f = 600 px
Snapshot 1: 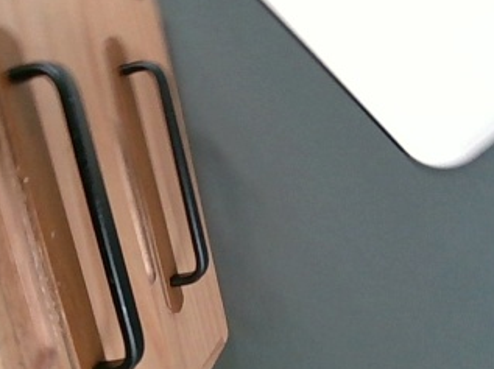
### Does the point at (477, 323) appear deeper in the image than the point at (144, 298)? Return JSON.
{"answer": true}

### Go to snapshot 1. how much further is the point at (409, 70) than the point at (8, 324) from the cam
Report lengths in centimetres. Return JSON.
{"answer_cm": 26.0}

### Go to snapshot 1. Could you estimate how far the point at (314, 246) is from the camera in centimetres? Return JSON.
{"answer_cm": 55.7}

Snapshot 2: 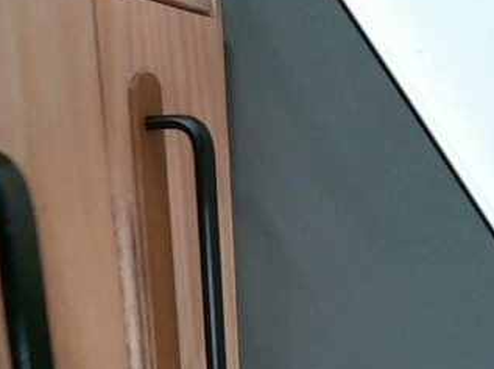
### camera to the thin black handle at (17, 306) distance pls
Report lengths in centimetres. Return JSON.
{"answer_cm": 15.1}

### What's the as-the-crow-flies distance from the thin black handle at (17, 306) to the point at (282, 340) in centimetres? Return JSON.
{"answer_cm": 30.8}

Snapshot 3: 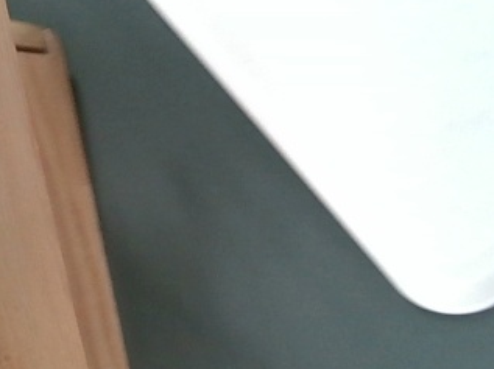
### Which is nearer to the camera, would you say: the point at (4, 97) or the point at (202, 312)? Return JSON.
{"answer": "point at (4, 97)"}

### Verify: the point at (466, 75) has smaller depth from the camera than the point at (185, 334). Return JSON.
{"answer": true}

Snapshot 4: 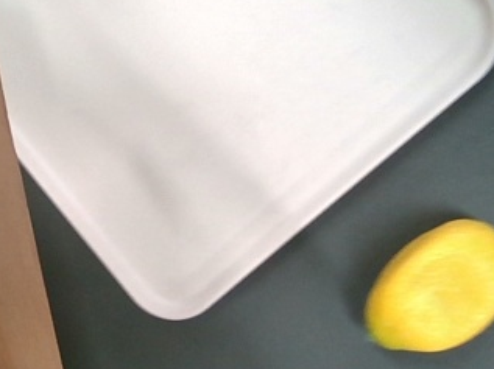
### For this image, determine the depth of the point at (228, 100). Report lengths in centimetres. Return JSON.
{"answer_cm": 37.3}

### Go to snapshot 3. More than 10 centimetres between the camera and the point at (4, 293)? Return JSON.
{"answer": true}

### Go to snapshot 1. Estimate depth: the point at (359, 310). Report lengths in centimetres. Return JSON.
{"answer_cm": 55.9}

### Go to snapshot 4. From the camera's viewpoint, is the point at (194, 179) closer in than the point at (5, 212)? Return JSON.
{"answer": false}

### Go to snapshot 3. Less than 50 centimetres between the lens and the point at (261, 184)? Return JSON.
{"answer": true}

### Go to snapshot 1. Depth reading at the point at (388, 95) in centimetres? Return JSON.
{"answer_cm": 52.1}

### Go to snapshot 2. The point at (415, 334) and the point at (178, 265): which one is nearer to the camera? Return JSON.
{"answer": "point at (178, 265)"}

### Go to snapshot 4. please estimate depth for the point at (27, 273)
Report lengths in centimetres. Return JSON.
{"answer_cm": 21.0}

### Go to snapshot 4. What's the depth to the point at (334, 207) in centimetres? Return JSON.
{"answer_cm": 36.8}

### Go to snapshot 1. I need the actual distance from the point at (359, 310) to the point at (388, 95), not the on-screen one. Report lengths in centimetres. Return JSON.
{"answer_cm": 19.3}

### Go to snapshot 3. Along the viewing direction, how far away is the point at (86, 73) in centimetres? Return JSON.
{"answer_cm": 39.0}

